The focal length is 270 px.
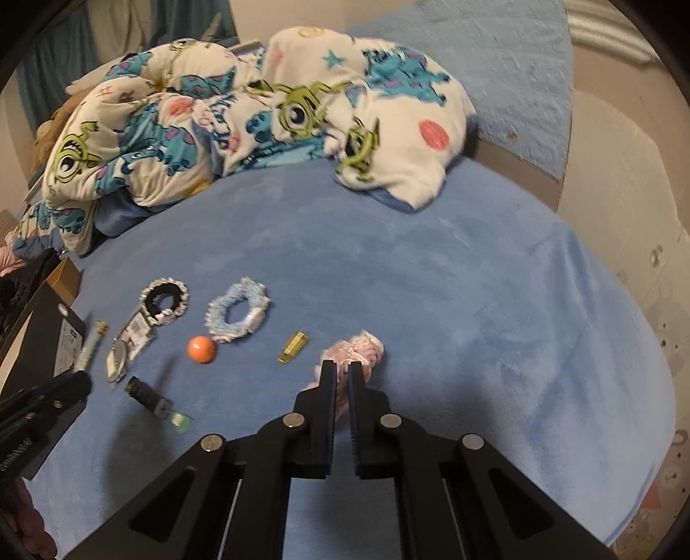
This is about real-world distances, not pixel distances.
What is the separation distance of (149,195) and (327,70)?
521 mm

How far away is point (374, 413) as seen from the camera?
0.08 metres

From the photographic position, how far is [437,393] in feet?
0.51

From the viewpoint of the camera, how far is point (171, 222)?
0.47 metres

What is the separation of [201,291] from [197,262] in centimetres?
6.9

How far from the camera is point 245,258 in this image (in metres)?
0.30

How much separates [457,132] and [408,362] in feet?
1.23

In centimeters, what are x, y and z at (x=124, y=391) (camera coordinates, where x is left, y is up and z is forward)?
(23.9, -10.4, 20.8)

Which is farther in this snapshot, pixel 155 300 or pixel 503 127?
pixel 503 127

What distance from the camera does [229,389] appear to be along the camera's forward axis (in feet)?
0.62

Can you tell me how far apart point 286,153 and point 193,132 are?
0.25m

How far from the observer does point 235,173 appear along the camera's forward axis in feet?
1.84

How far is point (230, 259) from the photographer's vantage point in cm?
30.9

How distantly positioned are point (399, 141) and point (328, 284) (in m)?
0.22

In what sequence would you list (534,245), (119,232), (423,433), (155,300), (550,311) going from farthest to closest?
(119,232) > (155,300) > (534,245) > (550,311) > (423,433)

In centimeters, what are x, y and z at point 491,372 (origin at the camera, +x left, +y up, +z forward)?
(-10.2, -5.1, 15.3)

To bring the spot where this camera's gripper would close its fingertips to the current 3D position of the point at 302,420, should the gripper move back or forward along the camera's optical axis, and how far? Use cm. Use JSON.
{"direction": "back", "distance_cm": 5.4}

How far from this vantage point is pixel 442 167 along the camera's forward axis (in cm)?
29.8

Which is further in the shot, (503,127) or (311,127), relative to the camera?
(311,127)

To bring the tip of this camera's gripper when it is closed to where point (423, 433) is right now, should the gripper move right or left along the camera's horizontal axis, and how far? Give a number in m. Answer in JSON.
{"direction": "right", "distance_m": 0.024}

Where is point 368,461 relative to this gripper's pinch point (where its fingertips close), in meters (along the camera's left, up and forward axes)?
(-0.007, -0.009, -0.066)

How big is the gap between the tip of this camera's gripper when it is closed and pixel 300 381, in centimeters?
6.7

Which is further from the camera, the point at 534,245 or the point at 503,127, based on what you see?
the point at 503,127

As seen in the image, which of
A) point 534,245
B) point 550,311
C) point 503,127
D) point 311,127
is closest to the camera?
point 550,311

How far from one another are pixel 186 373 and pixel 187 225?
13.16 inches

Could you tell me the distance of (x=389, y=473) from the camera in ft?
0.21

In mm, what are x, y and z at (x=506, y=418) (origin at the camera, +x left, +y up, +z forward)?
(-106, -77, 132)
